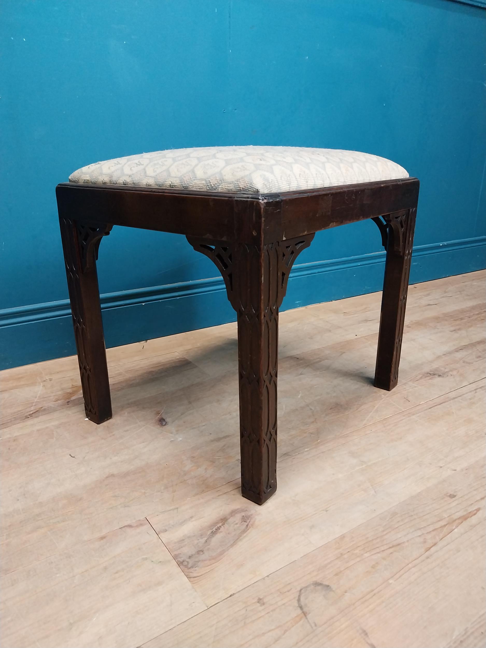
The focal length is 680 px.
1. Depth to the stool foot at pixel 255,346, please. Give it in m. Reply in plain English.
In camera coordinates, the stool foot at pixel 255,346 has a depth of 1.083 m.
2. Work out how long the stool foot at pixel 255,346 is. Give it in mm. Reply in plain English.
The overall length of the stool foot at pixel 255,346 works out to 415 mm.
